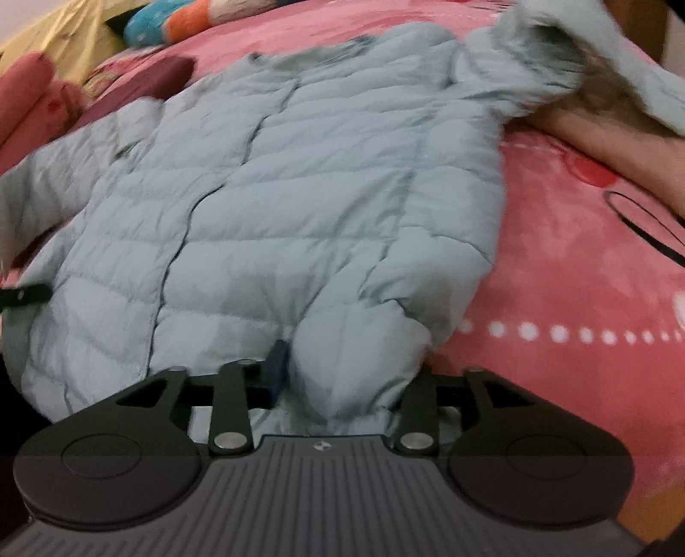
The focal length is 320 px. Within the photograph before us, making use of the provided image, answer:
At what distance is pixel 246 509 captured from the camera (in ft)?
0.133

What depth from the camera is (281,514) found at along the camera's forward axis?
4.0cm

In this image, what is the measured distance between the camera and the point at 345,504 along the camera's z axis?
0.141ft

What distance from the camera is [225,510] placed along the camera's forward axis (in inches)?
1.56

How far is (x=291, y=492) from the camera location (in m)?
0.045

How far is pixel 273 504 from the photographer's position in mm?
42

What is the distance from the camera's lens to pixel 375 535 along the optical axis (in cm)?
3.7
